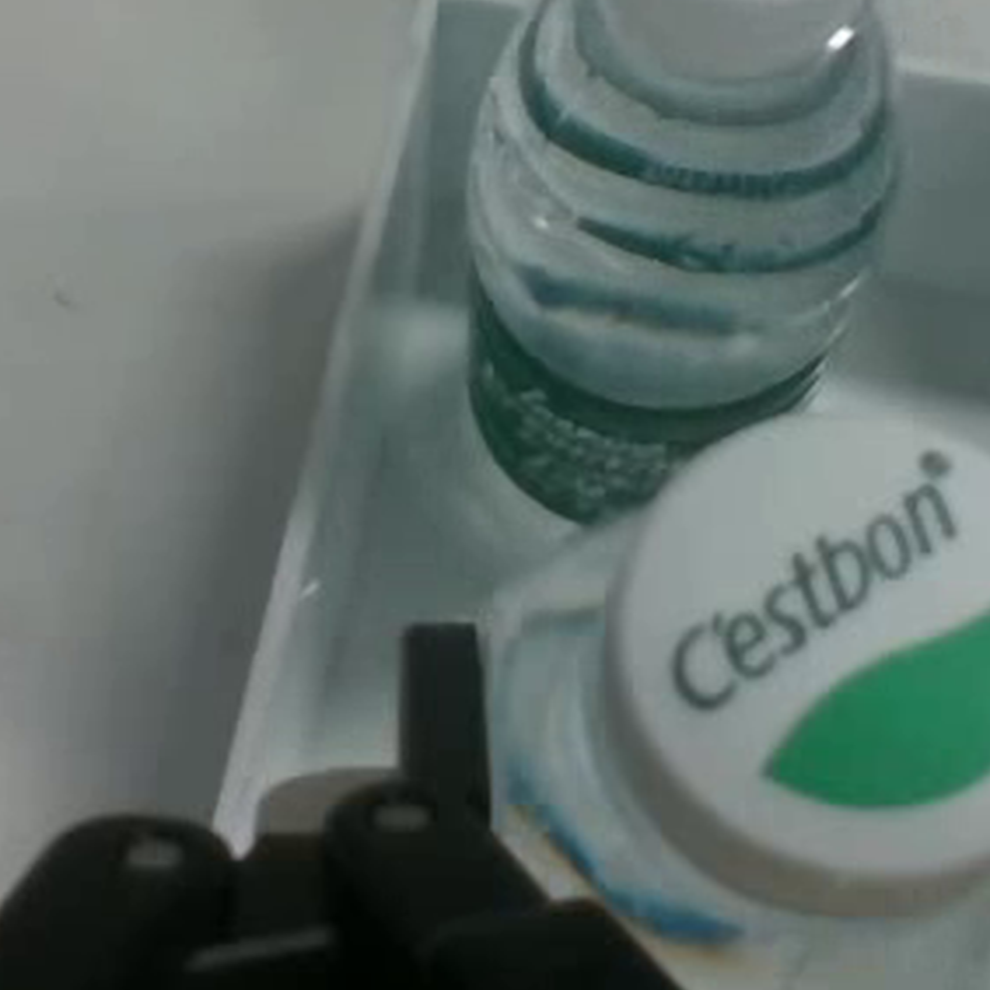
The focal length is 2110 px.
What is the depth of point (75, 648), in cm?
40.1
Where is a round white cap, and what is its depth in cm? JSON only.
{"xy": [858, 634], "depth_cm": 14.5}
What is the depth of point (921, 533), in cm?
14.9
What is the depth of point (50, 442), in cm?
41.7
